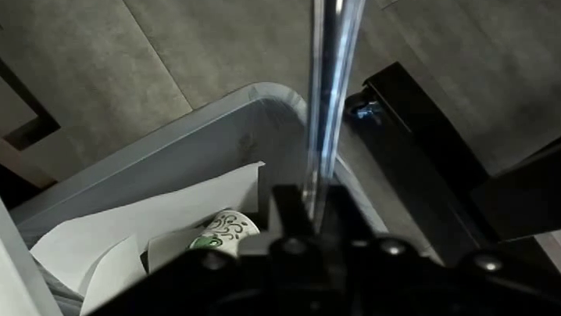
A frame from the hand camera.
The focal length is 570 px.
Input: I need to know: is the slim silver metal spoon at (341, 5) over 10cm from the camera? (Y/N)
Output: Y.
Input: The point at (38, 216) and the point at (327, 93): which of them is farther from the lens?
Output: point at (38, 216)
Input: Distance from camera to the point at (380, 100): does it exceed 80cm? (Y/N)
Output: Y.
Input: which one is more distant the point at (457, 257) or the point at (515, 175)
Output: point at (457, 257)
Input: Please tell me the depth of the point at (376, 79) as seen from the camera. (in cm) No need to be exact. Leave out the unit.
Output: 110
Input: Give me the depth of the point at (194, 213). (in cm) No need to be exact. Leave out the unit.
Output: 75
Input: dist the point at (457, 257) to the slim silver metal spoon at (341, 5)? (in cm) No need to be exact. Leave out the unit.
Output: 107
